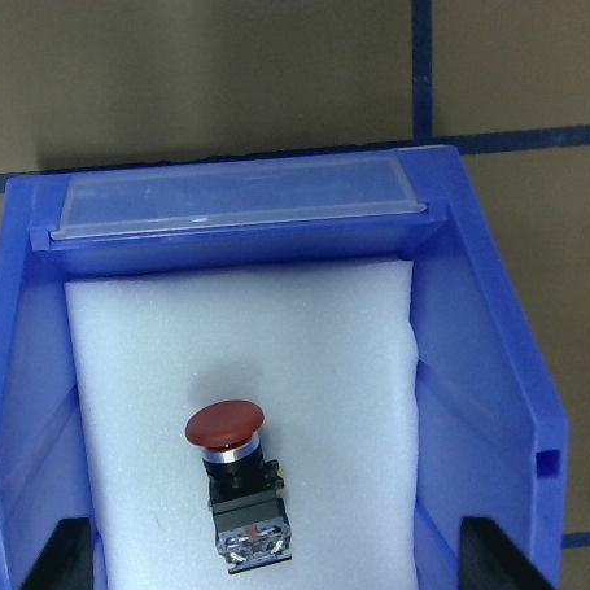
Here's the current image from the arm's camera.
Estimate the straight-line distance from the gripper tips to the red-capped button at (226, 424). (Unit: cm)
12.0
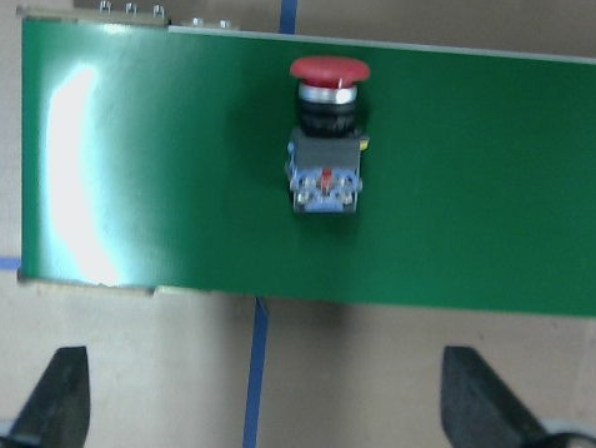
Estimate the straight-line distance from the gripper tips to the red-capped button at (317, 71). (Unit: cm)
17.3
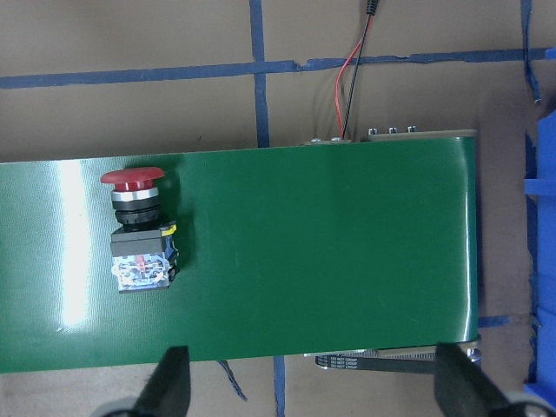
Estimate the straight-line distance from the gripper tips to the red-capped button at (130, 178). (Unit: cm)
17.1
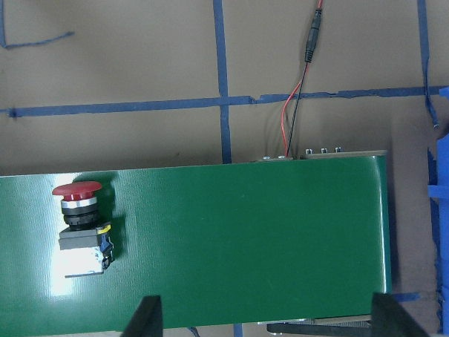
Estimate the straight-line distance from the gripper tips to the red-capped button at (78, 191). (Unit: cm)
21.5
